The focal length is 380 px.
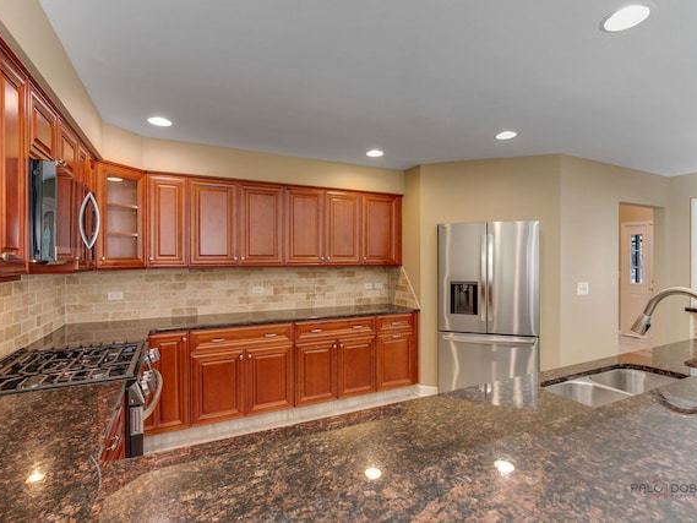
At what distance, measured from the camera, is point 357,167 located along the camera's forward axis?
421 cm

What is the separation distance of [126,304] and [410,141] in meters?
2.86

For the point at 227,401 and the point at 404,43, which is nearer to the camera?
the point at 404,43

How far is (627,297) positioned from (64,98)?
799cm

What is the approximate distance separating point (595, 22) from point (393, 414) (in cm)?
189

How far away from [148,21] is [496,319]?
11.4 feet

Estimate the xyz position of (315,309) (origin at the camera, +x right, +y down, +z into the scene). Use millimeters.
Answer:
(-351, 513, 4114)

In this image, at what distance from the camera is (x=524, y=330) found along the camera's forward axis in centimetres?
364

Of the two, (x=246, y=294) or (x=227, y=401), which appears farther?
(x=246, y=294)

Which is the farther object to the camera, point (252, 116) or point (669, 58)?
point (252, 116)

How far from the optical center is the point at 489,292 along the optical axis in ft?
12.2

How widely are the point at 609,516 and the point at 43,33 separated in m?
2.47

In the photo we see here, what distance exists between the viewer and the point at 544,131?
310 centimetres

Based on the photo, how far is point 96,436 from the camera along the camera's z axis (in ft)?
3.90

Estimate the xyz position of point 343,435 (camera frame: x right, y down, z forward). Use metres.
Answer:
(-0.01, 0.41, 0.91)

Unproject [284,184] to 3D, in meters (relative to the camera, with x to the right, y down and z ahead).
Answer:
(-0.62, -0.76, 3.79)

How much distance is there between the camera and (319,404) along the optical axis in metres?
3.62

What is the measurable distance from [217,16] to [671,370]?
2.45 metres

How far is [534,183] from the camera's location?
3.75 meters

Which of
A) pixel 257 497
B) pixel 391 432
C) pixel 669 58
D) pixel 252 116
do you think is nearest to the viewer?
pixel 257 497

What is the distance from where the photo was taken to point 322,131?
10.4 feet

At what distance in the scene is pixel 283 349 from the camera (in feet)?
11.2

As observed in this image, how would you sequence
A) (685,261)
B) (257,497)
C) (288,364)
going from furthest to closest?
(685,261)
(288,364)
(257,497)
